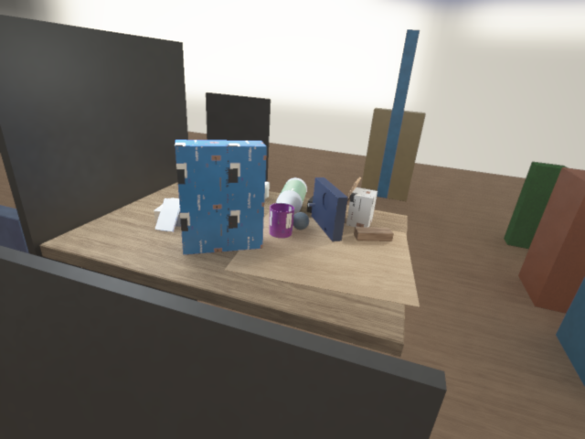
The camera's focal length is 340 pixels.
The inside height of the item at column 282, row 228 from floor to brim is 62 millimetres.
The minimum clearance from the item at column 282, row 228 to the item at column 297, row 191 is 17 millimetres.
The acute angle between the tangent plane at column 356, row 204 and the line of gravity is 0 degrees.
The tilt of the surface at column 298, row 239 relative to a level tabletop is 0 degrees.
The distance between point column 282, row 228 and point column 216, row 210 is 170 millimetres.
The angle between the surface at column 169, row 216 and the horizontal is 45 degrees.
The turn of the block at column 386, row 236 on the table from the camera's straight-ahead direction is 83 degrees.
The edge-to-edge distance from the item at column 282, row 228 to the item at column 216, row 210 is 32 millimetres.
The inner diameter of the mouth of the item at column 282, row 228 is 55 millimetres.
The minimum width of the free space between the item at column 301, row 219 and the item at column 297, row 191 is 8 millimetres.
